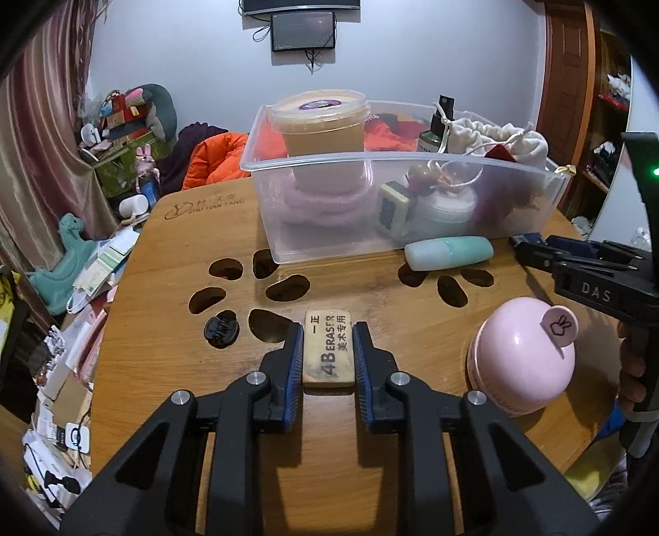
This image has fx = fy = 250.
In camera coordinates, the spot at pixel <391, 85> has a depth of 141.1cm.
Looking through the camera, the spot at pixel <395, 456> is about 8.7cm away.
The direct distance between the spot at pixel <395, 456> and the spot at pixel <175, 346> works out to 13.0cm.
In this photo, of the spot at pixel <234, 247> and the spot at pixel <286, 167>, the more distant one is the spot at pixel <234, 247>.
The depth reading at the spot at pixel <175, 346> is 12.2cm.
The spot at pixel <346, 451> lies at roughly 9.0cm from the camera.
